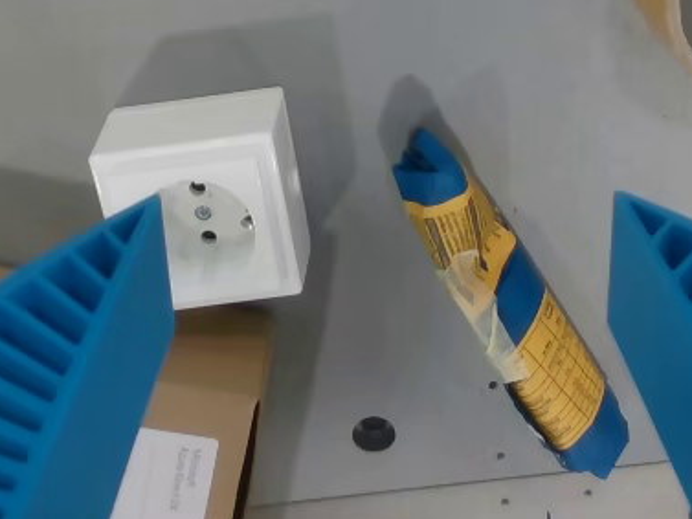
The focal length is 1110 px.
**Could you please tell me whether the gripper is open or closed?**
The gripper is open, with its two fingers wide apart.

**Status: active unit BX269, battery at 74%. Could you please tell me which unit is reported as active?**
The active unit is BX269.

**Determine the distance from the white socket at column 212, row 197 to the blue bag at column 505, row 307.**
Around 11.4 cm.

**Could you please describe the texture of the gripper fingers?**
The fingers have ribbed sides with rows of slots.

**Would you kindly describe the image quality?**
Slightly soft, but clear enough.

